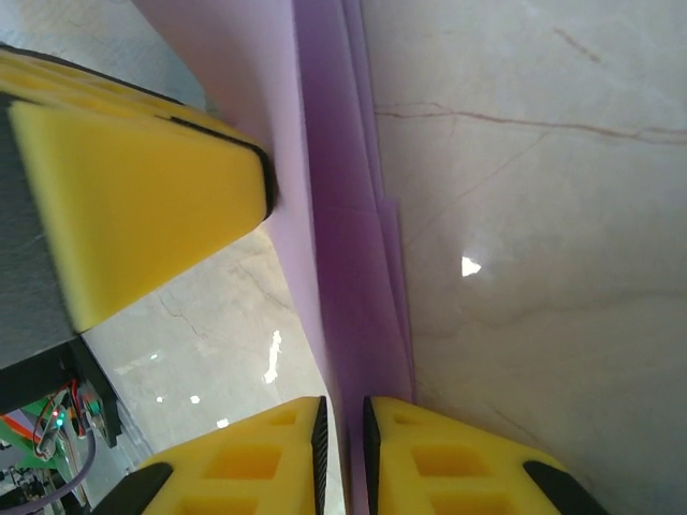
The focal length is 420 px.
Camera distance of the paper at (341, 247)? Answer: 9 centimetres
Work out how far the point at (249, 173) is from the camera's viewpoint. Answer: 8 centimetres
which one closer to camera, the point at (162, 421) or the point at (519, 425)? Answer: the point at (519, 425)
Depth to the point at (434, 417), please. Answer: 8 centimetres
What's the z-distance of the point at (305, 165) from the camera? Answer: 9 centimetres
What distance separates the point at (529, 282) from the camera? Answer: 6 centimetres
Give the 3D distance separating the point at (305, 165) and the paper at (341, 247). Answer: 2 centimetres
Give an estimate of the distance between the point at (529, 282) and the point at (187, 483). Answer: 6 centimetres
